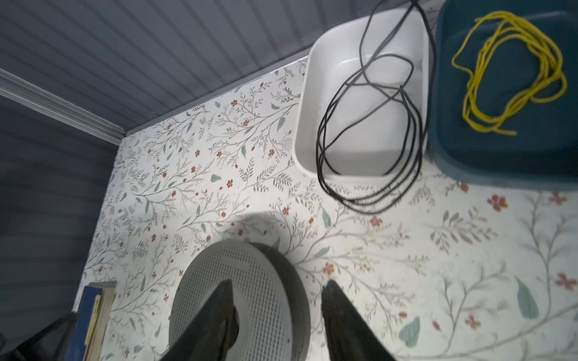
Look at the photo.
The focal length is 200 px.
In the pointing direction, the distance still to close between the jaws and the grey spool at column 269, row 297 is 0.10 metres.
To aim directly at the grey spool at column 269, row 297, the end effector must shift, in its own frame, down.
